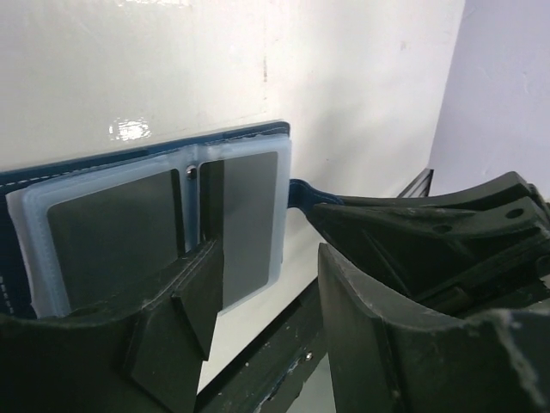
farther item, the spot at pixel (88, 121) vs the spot at pixel (462, 260): the spot at pixel (462, 260)
farther item, the spot at pixel (220, 62) vs the spot at pixel (278, 139): the spot at pixel (278, 139)
farther item, the spot at pixel (156, 244) vs the spot at pixel (264, 175): the spot at pixel (264, 175)
real distance the spot at pixel (278, 139) to the spot at pixel (462, 260): 11.7cm
the spot at pixel (529, 83) distance from viewpoint: 53.6cm
est. distance the spot at pixel (264, 175) to the spot at pixel (156, 244): 6.9cm
real distance the spot at pixel (88, 121) to the spot at pixel (529, 83): 65.6cm
